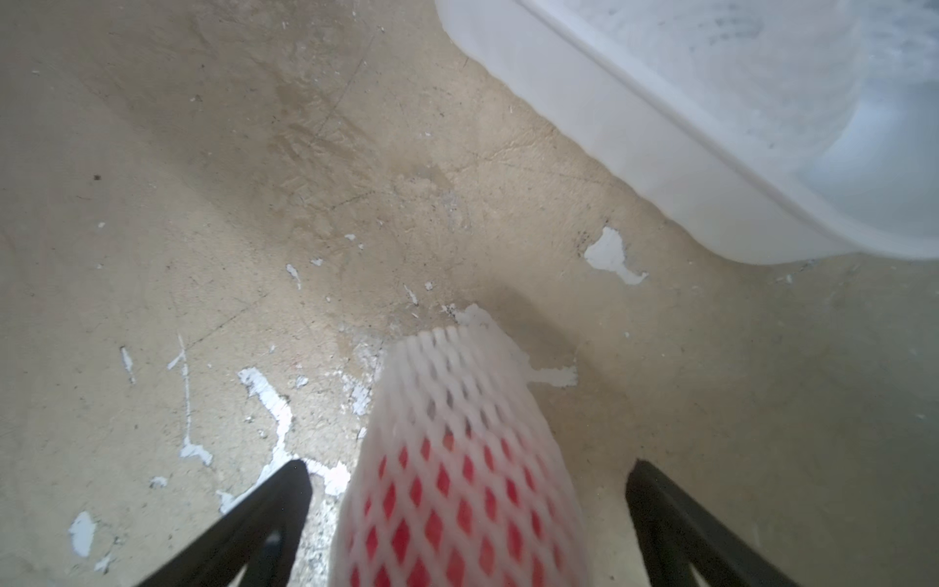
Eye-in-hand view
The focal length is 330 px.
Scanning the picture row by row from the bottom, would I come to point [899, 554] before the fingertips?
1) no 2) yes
2

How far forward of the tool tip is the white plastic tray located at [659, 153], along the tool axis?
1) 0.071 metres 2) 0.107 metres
1

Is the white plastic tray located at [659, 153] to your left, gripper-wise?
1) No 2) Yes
1

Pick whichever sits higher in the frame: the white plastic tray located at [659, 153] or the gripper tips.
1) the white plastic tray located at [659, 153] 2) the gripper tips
1

